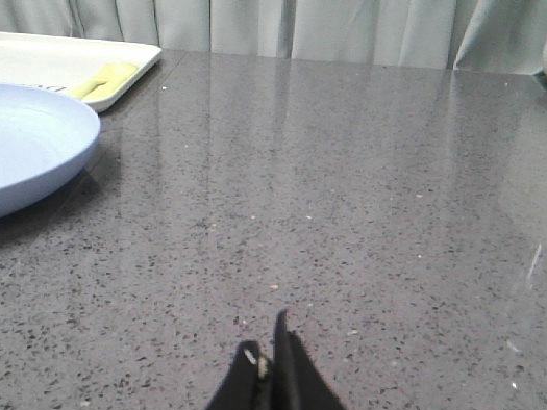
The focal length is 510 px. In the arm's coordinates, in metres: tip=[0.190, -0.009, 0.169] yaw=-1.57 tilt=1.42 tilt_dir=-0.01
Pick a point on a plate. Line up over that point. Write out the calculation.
Plate: pixel (8, 143)
Where the gripper would land: below the picture
Gap right in the picture ≈ -0.185 m
Gap up in the picture ≈ 0.275 m
Picture right, in the arm's axes = (cos(yaw), sin(yaw)) = (cos(-1.57), sin(-1.57)) = (0.001, -1.000)
Picture up, in the arm's axes = (-sin(yaw), cos(yaw)) = (1.000, 0.001)
Move = gap right · picture right + gap up · picture up = -0.185 · (0.001, -1.000) + 0.275 · (1.000, 0.001) = (0.275, 0.185) m
Target = tip + move = (0.190, -0.009) + (0.275, 0.185) = (0.465, 0.176) m
Length of the move = √(0.275² + 0.185²) = 0.331 m
Lined up before the move (within 0.02 m)? 0.331 ≥ 0.02, so no
